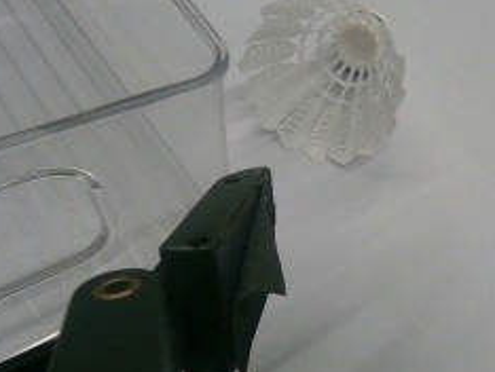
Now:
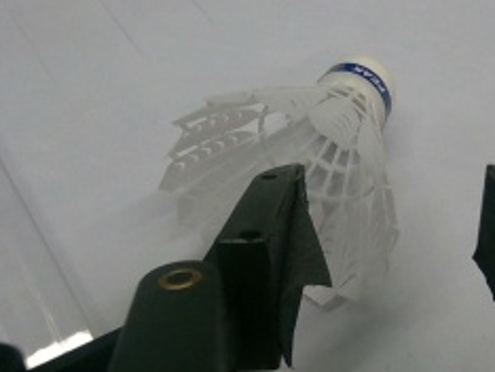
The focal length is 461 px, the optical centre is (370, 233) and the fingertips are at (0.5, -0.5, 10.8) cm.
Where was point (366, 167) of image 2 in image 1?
[374, 81]
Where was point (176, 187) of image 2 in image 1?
[246, 70]
